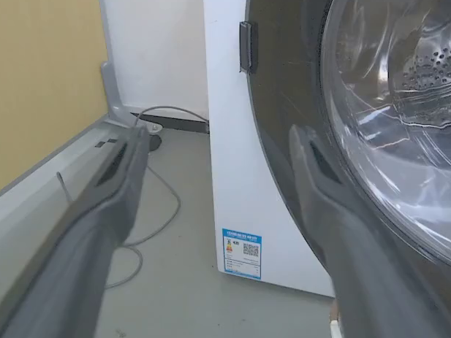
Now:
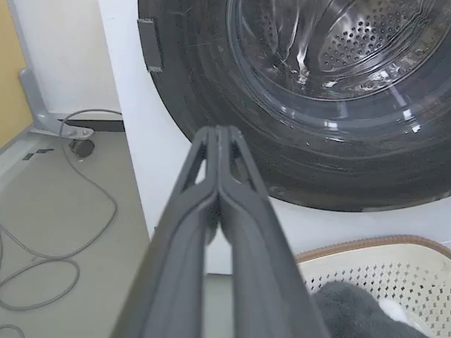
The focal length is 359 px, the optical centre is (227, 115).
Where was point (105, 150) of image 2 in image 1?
[171, 147]
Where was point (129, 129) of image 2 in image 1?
[214, 131]
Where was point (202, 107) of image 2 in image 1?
[288, 115]
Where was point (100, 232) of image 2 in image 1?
[163, 224]
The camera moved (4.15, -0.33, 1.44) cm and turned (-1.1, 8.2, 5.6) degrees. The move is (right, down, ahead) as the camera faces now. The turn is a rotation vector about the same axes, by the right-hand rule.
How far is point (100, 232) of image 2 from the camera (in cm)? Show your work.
Same point in image 1: (163, 224)
Lens distortion: small
With the camera's turn undone = (163, 224) rotated by (1.1, -8.2, -5.6) degrees = (120, 229)
Parallax in x = 120 - 100 = 20 px
Pixels from centre = 120 - 227 = -107 px
Depth = (focal length * move right - pixels from centre * move ahead) / parallax = (359 * 4.15 - (-107) * 1.44) / 20 = (1489.85 - (-154.08)) / 20 = 1643.93 / 20 = 82.2 cm
